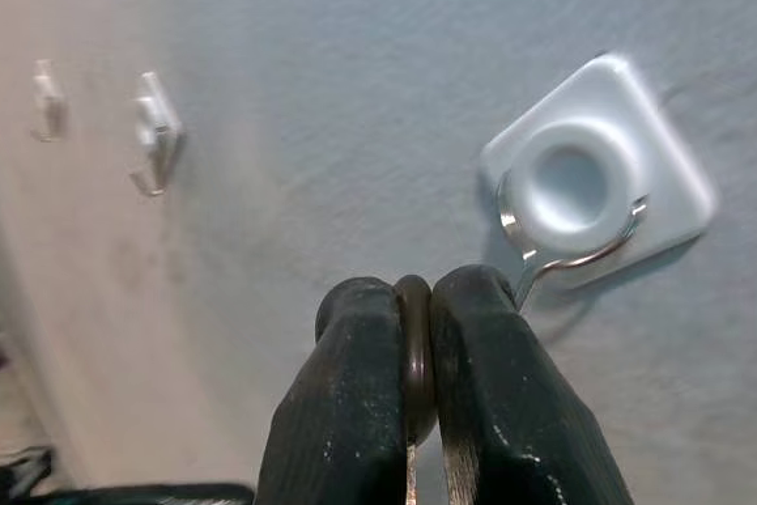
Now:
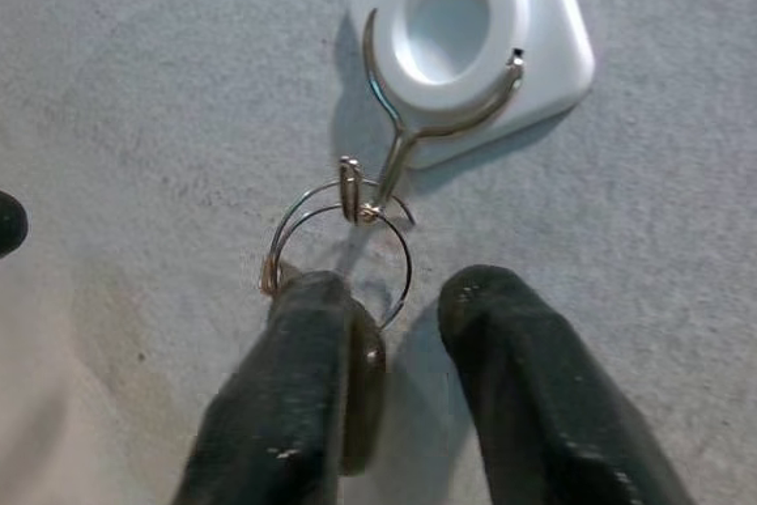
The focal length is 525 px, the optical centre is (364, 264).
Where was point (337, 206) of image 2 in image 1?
hidden
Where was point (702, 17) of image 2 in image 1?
out of view
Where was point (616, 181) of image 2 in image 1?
[755, 294]
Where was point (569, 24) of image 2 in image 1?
[679, 172]
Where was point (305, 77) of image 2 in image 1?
[455, 219]
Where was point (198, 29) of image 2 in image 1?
[359, 186]
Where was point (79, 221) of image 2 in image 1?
[289, 335]
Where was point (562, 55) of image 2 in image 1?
[679, 198]
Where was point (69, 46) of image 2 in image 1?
[260, 205]
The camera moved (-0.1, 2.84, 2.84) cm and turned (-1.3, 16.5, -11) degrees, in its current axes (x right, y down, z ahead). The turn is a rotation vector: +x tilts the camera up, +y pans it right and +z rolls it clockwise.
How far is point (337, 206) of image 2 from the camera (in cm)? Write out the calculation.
In image 1: hidden, so can't triangulate
Depth ≈ 12.2 cm
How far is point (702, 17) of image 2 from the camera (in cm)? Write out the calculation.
In image 1: out of view, so can't triangulate
Depth ≈ 7.8 cm
